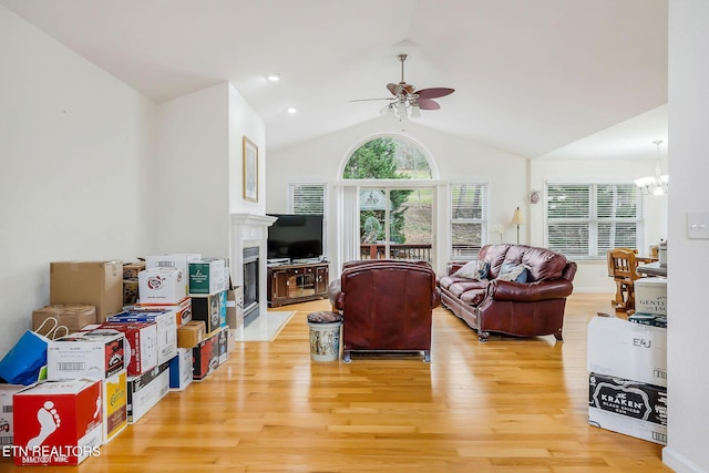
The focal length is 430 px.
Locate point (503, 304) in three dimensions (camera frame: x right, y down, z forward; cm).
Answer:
(158, 72, 458)

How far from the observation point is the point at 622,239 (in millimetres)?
8211

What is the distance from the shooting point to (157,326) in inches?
114

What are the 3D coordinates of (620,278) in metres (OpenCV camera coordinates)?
(3.96, 0.63, 6.39)

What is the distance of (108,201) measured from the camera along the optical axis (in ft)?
12.3

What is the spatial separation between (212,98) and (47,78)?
5.61 ft

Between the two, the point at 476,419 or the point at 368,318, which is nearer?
the point at 476,419

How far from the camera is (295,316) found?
19.6 ft

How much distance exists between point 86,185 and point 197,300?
1.28 meters

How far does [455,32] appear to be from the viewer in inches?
170

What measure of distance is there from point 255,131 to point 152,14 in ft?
8.71

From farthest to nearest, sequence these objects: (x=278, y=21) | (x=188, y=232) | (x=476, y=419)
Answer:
(x=188, y=232) → (x=278, y=21) → (x=476, y=419)

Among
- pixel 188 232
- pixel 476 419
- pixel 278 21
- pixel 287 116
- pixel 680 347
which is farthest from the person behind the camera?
pixel 287 116

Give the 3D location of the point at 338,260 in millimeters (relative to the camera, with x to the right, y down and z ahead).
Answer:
(-304, 462, 8156)

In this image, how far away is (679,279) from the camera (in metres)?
2.09

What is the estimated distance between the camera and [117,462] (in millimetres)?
2184

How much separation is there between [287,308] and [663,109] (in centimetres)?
551

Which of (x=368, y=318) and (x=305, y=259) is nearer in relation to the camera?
(x=368, y=318)

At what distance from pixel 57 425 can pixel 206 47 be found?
3043 mm

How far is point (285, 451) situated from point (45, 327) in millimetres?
1795

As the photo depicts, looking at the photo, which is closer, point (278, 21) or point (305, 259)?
point (278, 21)

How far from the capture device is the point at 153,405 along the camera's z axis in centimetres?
288

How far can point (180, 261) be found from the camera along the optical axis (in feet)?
11.5
